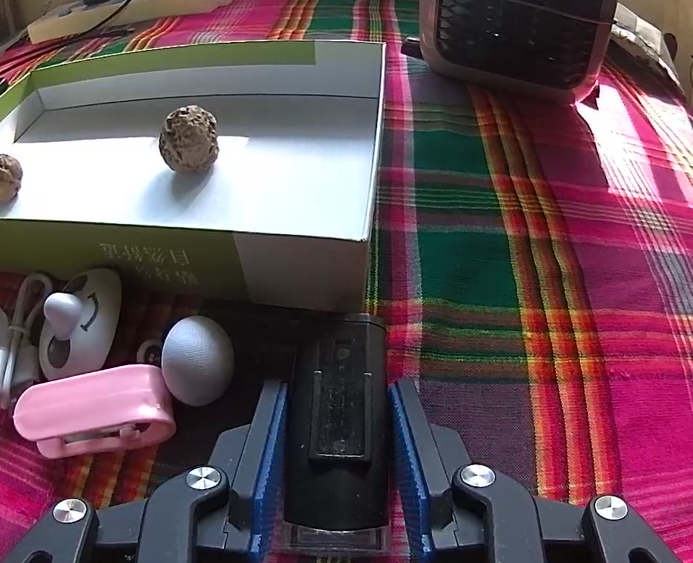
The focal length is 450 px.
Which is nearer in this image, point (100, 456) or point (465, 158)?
point (100, 456)

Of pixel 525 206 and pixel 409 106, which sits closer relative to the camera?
pixel 525 206

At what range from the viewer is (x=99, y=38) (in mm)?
353

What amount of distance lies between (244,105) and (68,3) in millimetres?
432

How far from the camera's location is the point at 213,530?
0.07 meters

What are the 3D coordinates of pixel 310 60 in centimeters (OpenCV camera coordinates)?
(-1.9, -11.8, 21.8)

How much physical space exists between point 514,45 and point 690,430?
21.4 centimetres

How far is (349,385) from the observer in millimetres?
109

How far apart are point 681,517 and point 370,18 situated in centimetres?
40.3

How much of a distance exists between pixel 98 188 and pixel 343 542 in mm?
188

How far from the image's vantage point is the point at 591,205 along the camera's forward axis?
7.33 inches

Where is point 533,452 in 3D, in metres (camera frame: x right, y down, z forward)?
(0.056, 0.051, 0.117)

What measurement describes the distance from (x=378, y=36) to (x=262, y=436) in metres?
0.32

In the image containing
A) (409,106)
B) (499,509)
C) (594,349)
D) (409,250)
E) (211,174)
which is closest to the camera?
(499,509)

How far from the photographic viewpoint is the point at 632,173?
0.21 metres

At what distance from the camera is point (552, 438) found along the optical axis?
0.12 metres

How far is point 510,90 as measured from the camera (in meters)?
0.24

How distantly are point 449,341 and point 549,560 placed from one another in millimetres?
84

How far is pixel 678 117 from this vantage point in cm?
26.4

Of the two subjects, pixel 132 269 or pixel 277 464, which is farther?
pixel 132 269

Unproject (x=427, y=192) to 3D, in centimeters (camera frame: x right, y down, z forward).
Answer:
(3.5, -3.8, 18.8)

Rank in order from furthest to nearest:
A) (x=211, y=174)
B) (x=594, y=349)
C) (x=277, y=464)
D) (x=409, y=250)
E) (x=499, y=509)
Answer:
(x=211, y=174) > (x=409, y=250) > (x=594, y=349) > (x=277, y=464) > (x=499, y=509)

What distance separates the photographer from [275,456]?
8.9 cm
